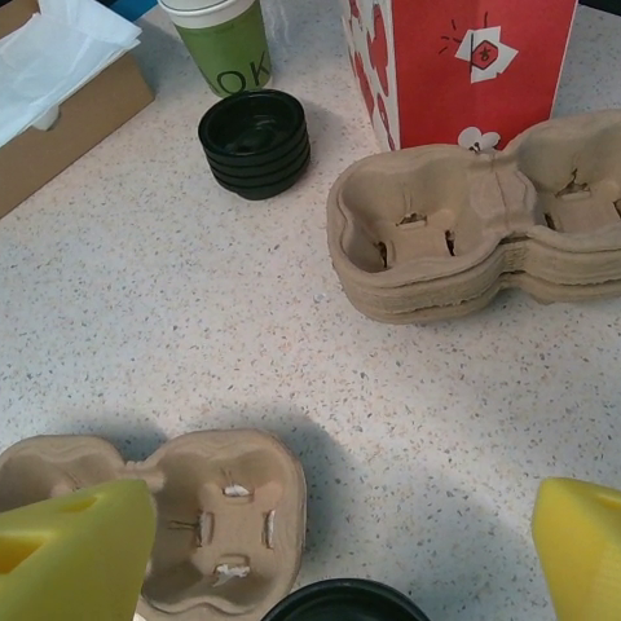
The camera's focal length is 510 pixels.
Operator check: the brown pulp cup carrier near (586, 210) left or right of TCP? right
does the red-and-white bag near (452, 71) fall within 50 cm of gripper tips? Yes.
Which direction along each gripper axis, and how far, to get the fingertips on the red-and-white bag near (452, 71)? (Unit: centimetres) right by 6.9; up by 7.0; forward by 27.4
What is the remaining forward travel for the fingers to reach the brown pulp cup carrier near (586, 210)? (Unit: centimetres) 25.1
